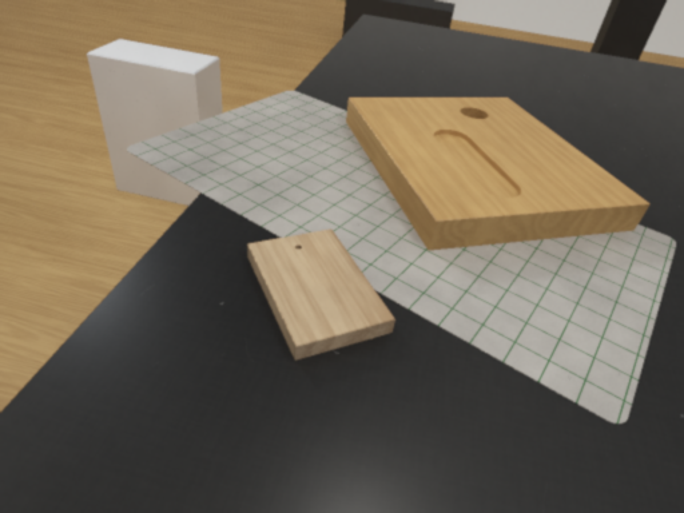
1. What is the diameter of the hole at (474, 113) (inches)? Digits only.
1.1
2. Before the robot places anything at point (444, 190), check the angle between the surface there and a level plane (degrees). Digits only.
0
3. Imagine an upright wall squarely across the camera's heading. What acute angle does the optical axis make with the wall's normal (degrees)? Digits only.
39
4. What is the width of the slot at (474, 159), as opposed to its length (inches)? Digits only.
1.3
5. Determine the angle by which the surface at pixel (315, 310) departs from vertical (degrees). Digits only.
90
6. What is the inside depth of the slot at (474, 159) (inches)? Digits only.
0.2
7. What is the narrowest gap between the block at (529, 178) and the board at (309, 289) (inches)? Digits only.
2.4
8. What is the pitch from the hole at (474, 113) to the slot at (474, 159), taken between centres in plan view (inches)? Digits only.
4.1
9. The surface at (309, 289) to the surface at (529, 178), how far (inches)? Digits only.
8.2
